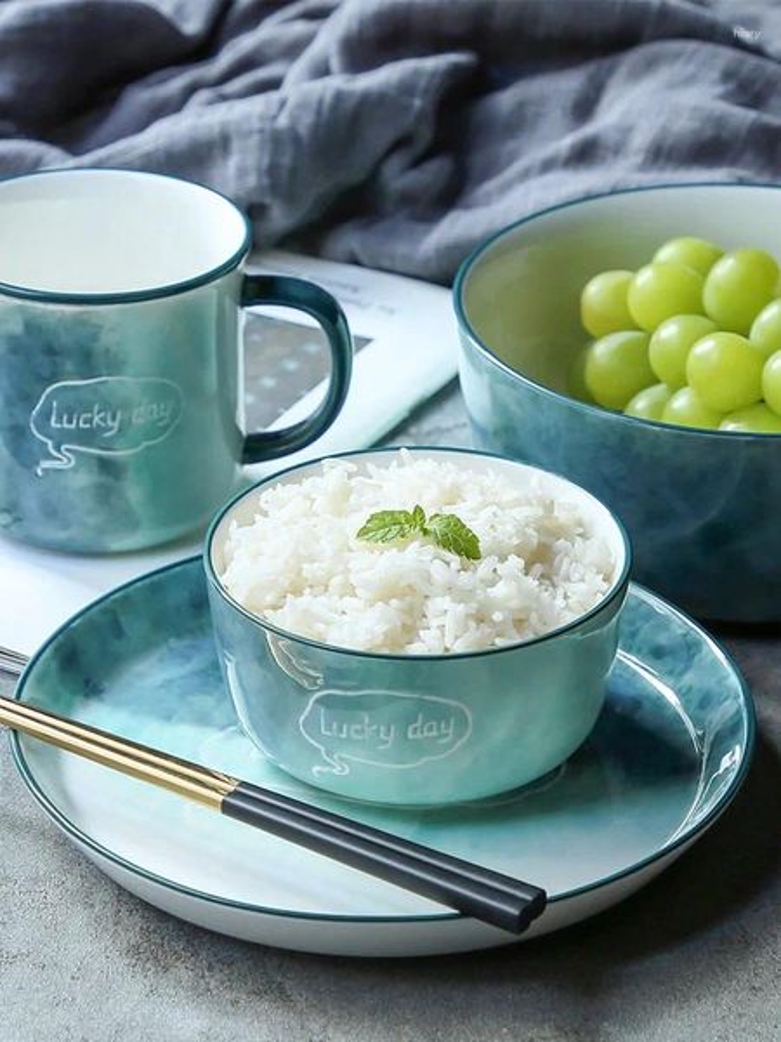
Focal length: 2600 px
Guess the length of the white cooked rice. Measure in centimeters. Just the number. 10.2
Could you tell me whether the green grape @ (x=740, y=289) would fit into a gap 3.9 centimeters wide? yes
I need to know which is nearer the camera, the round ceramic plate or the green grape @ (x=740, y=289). round ceramic plate
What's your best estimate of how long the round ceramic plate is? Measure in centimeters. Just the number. 18.9
